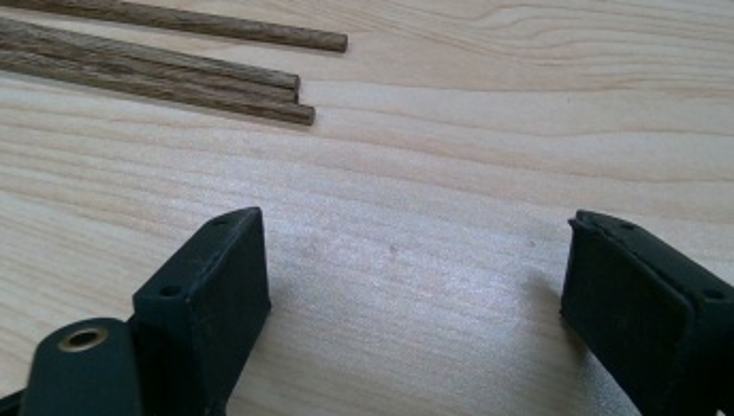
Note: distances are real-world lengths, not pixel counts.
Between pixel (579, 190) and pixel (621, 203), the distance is 1.1 cm.
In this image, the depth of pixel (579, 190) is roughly 11.8 cm.
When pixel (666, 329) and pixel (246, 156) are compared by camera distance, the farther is pixel (246, 156).
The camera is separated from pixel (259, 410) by 9.3 cm.
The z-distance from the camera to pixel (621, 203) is 11.6 cm.
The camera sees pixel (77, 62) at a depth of 13.9 cm.
